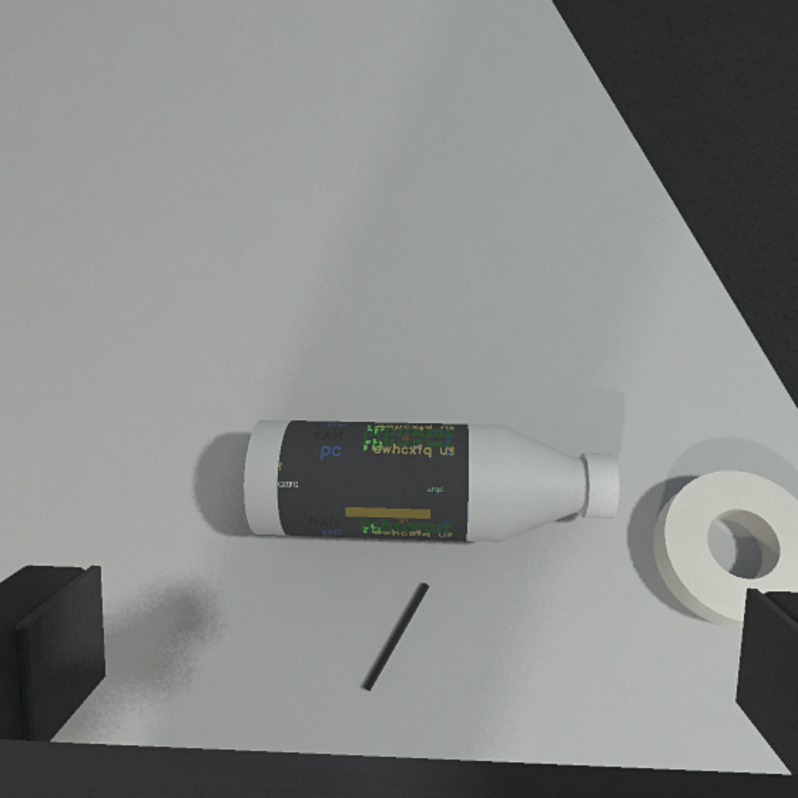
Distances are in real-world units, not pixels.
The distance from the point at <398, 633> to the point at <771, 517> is 18.2 centimeters.
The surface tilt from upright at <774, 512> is 90 degrees.
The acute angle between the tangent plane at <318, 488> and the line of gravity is 64 degrees.
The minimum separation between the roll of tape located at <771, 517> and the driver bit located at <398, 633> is 11.0 centimeters.
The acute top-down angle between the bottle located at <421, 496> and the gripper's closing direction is 0 degrees.
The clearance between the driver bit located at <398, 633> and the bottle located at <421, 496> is 2.2 centimeters.
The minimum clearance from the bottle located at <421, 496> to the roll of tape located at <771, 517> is 2.5 centimeters.
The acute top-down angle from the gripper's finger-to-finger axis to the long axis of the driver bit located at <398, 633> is 61 degrees.
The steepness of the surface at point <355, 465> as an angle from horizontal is 5 degrees.
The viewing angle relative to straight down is 24 degrees.
